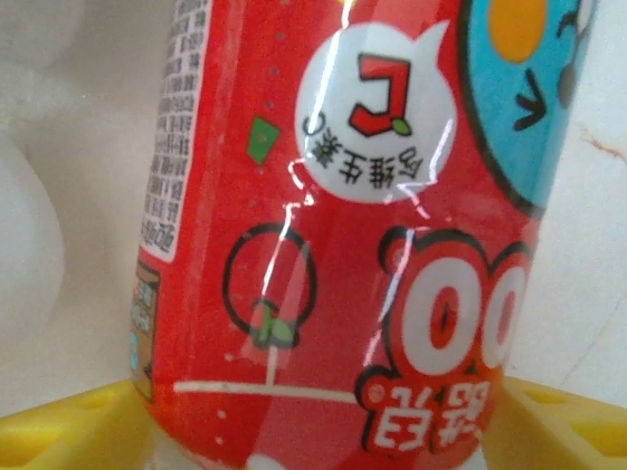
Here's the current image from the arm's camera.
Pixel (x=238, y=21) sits 1.9 in from the camera.
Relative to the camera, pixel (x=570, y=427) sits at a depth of 2.7 in.
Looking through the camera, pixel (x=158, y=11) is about 3.8 in away.
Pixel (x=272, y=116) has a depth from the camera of 1.8 in.
